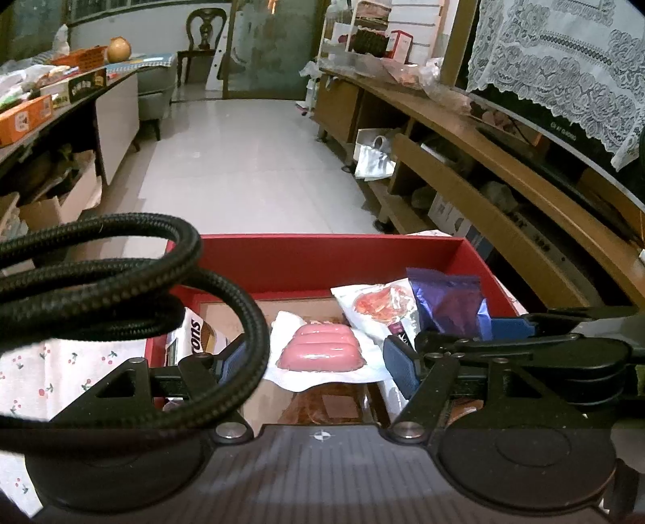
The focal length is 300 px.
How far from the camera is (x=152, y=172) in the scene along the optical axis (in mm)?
994

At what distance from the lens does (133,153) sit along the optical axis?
43.34 inches

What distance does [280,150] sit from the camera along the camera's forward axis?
4.236ft

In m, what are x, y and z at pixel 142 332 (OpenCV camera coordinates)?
(-0.046, 0.015, 0.065)

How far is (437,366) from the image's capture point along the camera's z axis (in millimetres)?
95

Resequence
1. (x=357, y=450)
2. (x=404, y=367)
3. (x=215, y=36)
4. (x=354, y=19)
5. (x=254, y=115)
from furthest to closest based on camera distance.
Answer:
(x=215, y=36) > (x=254, y=115) > (x=354, y=19) > (x=404, y=367) > (x=357, y=450)

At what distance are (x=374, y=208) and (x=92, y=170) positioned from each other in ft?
2.925

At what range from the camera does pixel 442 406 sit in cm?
6.9

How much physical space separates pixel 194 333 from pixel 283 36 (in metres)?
2.566

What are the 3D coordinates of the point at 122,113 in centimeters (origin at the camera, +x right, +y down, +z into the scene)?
(-70.6, -55.8, 77.9)

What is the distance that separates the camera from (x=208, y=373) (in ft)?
0.295

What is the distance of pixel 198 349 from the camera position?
0.182 metres

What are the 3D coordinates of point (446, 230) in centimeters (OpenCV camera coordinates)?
(30.9, -10.3, 71.0)

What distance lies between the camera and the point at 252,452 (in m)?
0.053

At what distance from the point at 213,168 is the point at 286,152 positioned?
0.356 meters

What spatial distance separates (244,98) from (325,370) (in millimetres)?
2497

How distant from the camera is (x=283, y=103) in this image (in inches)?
80.65

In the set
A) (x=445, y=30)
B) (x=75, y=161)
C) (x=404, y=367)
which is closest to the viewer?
(x=404, y=367)

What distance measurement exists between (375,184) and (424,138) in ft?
0.751

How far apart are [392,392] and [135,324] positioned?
0.570 ft

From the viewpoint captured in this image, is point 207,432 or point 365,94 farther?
point 365,94

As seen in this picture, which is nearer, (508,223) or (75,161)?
(508,223)
